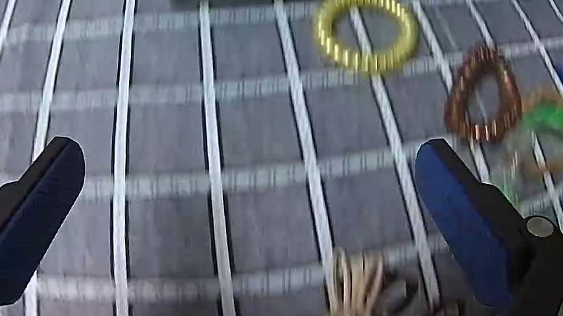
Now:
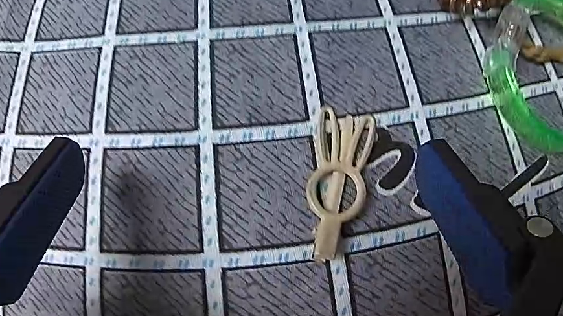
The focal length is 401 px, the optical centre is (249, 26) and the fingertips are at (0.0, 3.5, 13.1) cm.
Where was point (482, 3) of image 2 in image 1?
[489, 135]
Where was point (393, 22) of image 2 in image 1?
[401, 152]
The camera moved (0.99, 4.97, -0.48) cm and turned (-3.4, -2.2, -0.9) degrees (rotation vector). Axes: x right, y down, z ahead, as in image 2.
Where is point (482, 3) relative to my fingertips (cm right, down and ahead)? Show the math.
In image 1: (489, 135)
Lens distortion: too large to triangulate
Estimated depth ≈ 15.1 cm
Right of the camera ≈ 10.0 cm
Down from the camera ≈ -1.0 cm
Offset = (right, down, depth) − fingertips = (10.0, -1.0, 15.1) − (0.0, 3.5, 13.1) = (10.0, -4.5, 2.0) cm
Between the fingers? no
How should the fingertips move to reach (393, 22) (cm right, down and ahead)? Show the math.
In image 1: (401, 152)
Lens distortion: too large to triangulate
Estimated depth ≈ 16.6 cm
Right of the camera ≈ 6.2 cm
Down from the camera ≈ -0.2 cm
Offset = (right, down, depth) − fingertips = (6.2, -0.2, 16.6) − (0.0, 3.5, 13.1) = (6.2, -3.7, 3.5) cm
Between the fingers? no
